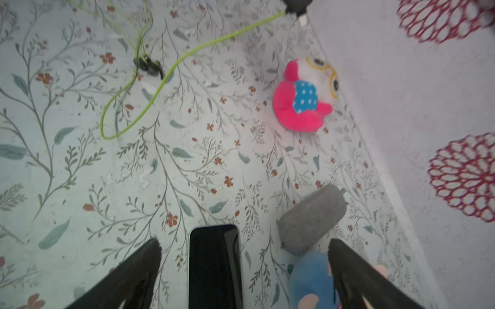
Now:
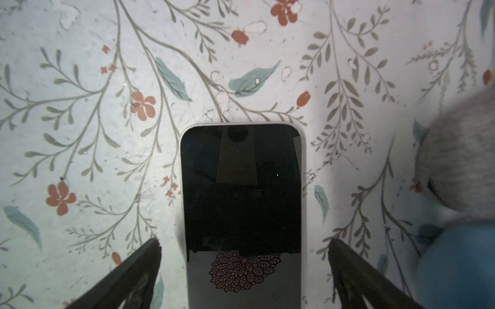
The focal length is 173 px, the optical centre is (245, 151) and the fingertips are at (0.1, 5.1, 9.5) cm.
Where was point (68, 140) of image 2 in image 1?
[129, 240]
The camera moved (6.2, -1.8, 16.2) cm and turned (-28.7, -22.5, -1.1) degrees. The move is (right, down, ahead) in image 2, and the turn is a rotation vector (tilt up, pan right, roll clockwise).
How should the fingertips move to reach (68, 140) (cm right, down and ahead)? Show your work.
Match in image 1: (129, 240)
Lens distortion: small
Corrected for the turn = (129, 240) rotated by (28.7, 22.5, 1.1) degrees = (217, 139)
Disparity in x = 217 − 68 = 149 px
Pixels from centre = 217 − 245 = -28 px
Depth = (focal length × move right − pixels from centre × move ahead) ÷ disparity = (173 × 6.2 − (-28) × 16.2) ÷ 149 = (1072.6 − (-453.6)) ÷ 149 = 1526.2 ÷ 149 = 10.2 cm
Right of the camera = (x − centre x) × depth ÷ focal length = (68 − 245) × 10.2 ÷ 173 = -10.4 cm
Down from the camera = (y − centre y) × depth ÷ focal length = (140 − 151) × 10.2 ÷ 173 = -0.6 cm
From the fingertips = (right, down, depth) − fingertips = (-10.4, -0.6, 10.2) − (0.1, 5.1, 9.5) = (-10.5, -5.7, 0.7) cm
If I closed now, would that point be between the fingertips? no
